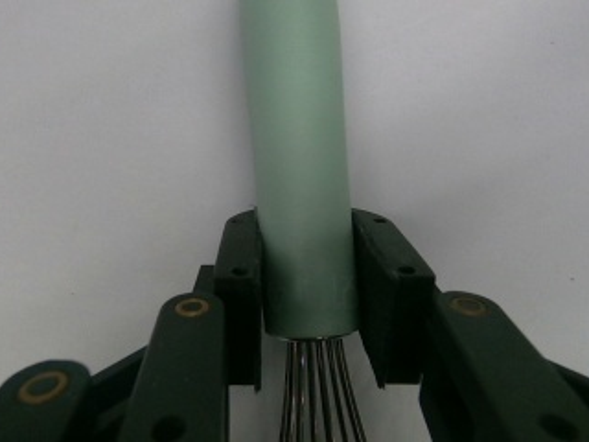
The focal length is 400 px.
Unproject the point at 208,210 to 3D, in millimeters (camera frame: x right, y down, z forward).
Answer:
(-24, -3, 111)

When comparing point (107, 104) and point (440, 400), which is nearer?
point (440, 400)

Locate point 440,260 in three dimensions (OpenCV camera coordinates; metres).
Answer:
(0.040, 0.011, 0.115)

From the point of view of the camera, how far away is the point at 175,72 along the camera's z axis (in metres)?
0.112

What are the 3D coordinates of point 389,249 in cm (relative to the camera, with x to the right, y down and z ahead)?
(1.9, 0.6, 8.3)

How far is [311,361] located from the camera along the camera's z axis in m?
0.089

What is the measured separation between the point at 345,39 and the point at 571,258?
0.088 metres

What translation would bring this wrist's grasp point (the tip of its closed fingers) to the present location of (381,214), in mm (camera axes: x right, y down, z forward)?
(24, -9, 1)

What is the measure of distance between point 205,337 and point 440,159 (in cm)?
8.4

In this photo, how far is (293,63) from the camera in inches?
3.28

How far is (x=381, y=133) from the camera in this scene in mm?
115

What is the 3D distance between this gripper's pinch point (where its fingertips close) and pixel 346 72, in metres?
0.052

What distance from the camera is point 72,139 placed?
0.109 metres

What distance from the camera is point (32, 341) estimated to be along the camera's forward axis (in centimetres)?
10.5

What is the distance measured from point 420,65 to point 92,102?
94 mm

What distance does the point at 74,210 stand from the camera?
10.8 centimetres

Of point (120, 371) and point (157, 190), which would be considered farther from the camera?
point (157, 190)

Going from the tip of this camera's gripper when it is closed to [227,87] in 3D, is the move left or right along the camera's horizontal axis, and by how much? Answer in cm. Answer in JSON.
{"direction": "left", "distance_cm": 2.0}

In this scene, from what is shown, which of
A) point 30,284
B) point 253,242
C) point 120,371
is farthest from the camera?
point 30,284

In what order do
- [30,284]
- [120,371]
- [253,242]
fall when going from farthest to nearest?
[30,284], [253,242], [120,371]

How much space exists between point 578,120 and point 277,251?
96 mm

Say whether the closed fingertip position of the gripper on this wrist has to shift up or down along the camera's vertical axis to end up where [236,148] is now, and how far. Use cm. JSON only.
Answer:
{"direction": "up", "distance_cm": 2.9}

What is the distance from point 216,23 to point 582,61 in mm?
105

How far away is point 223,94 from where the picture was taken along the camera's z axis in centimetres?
11.4

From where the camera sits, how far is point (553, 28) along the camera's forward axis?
0.394 feet

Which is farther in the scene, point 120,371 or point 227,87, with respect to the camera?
point 227,87
